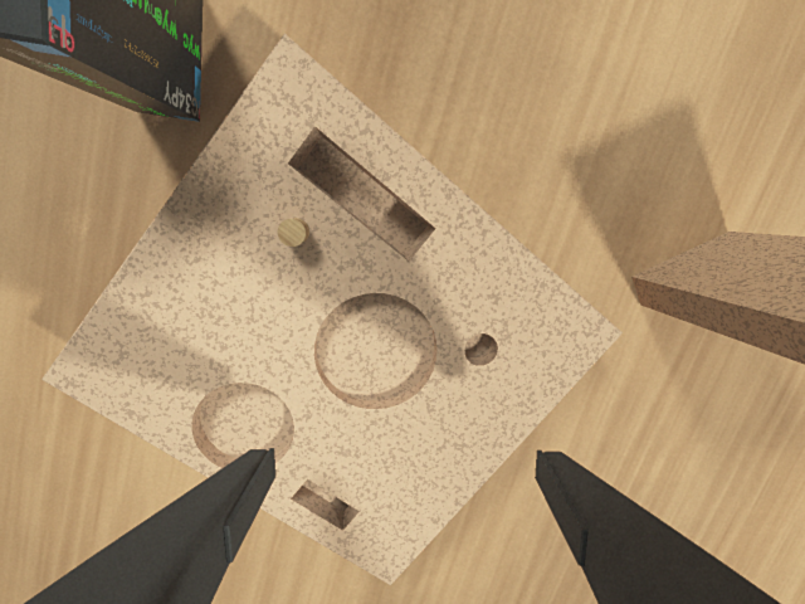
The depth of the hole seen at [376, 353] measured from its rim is 6 mm.
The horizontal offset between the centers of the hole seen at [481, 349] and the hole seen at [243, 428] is 90 mm.
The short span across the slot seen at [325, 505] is 11 mm.
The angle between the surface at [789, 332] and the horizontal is 90 degrees.
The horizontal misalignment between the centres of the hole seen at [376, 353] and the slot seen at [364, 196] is 53 mm.
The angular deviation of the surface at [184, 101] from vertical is 0 degrees.
